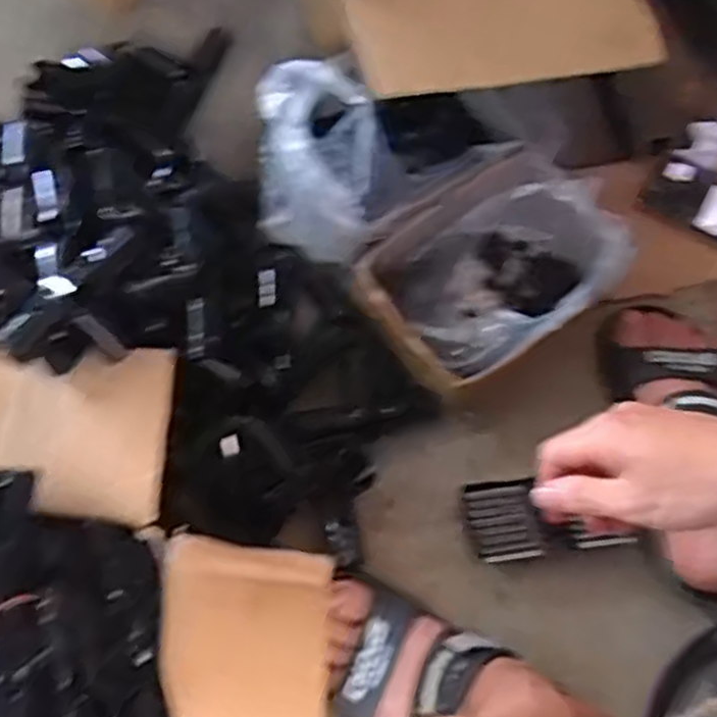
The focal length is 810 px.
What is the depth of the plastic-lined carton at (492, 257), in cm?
74.4
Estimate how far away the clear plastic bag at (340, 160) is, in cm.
76.5
